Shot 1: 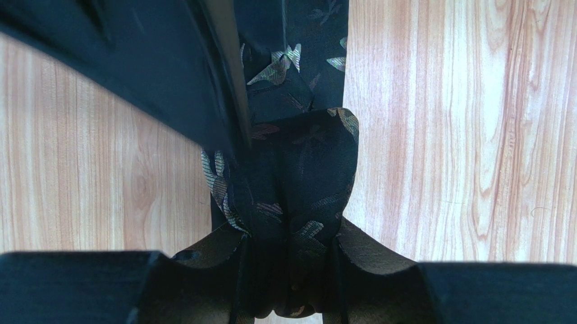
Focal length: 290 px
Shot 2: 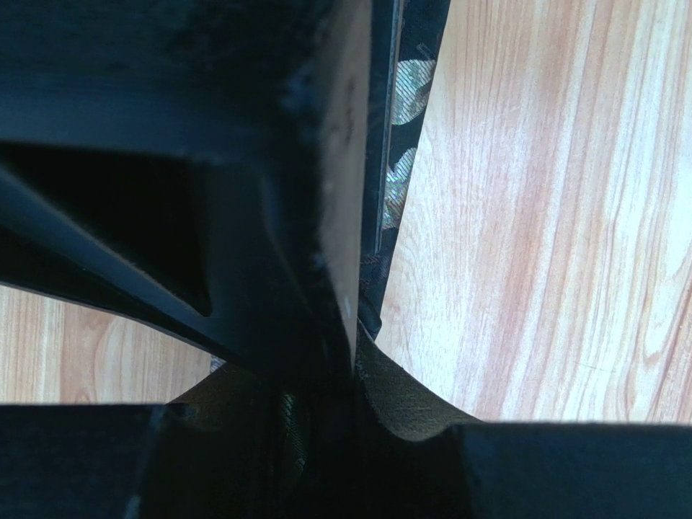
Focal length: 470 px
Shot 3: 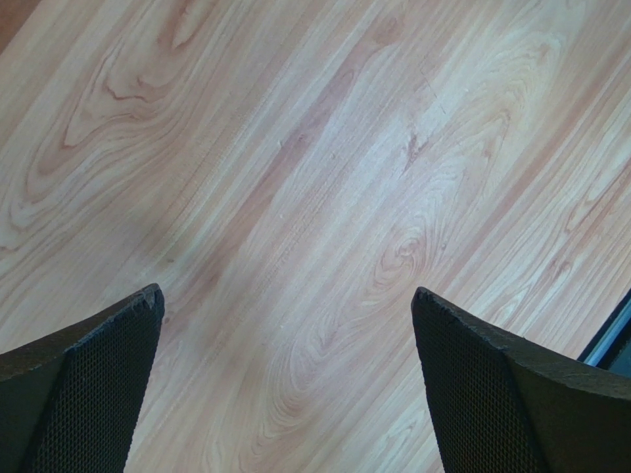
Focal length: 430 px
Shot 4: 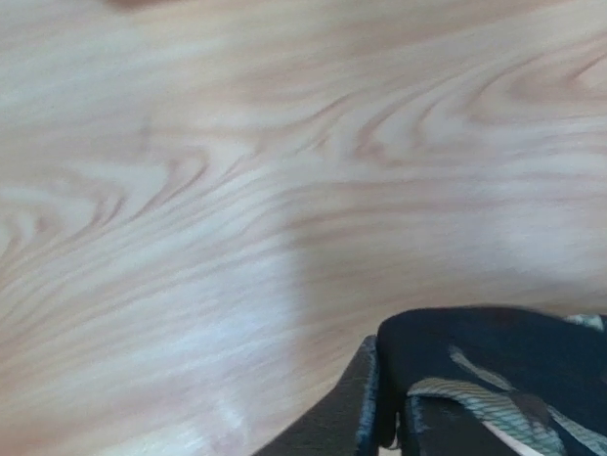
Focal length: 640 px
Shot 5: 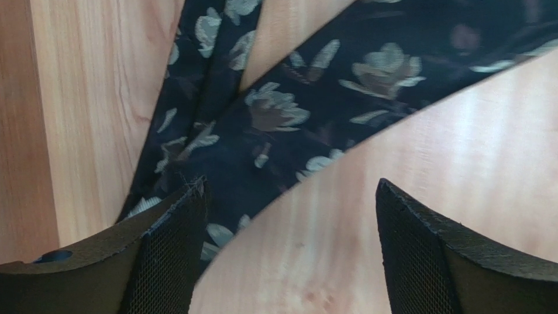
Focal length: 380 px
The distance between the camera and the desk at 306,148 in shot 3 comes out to 267 mm.
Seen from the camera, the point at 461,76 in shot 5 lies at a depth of 157 mm.
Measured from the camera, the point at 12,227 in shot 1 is 164 mm away.
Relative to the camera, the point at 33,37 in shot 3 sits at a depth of 226 mm.
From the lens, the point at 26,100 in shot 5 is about 190 mm away.
